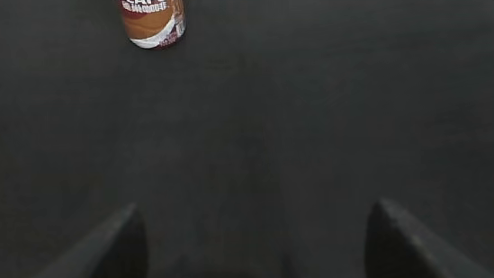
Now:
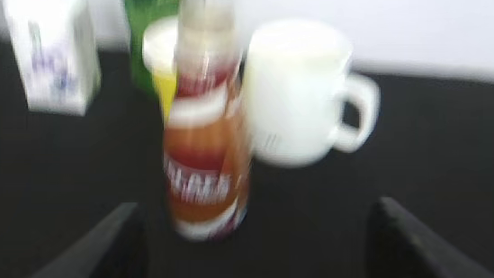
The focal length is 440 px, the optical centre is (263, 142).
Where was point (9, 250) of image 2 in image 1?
[20, 74]
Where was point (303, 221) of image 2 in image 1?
[225, 31]
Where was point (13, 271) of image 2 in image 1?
[28, 85]
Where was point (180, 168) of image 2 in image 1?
out of view
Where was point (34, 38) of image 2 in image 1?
out of view
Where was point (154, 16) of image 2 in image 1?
out of view
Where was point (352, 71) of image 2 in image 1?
out of view
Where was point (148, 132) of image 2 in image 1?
out of view
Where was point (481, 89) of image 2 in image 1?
out of view
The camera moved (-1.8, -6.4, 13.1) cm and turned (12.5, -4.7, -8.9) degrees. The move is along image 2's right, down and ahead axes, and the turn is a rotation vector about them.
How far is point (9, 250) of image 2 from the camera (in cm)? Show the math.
In image 1: (20, 74)
Lens distortion: small
Without the rotation = (20, 74) rotated by (-12.5, 4.7, 8.9) degrees = (74, 139)
Disparity in y = 139 - 250 = -111 px
Pixels from centre = 139 - 142 = -3 px
Depth = (focal length * move down - pixels from centre * move ahead) / disparity = (440 * (-6.4) - (-3) * 13.1) / (-111) = (-2816 - (-39.3)) / (-111) = -2776.7 / (-111) = 25.0 cm
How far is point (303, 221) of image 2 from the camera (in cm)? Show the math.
In image 1: (225, 31)
Lens distortion: small
Without the rotation = (225, 31) rotated by (-12.5, 4.7, 8.9) degrees = (272, 127)
Disparity in y = 127 - 221 = -94 px
Pixels from centre = 127 - 142 = -15 px
Depth = (focal length * move down - pixels from centre * move ahead) / disparity = (440 * (-6.4) - (-15) * 13.1) / (-94) = (-2816 - (-196.5)) / (-94) = -2619.5 / (-94) = 27.9 cm
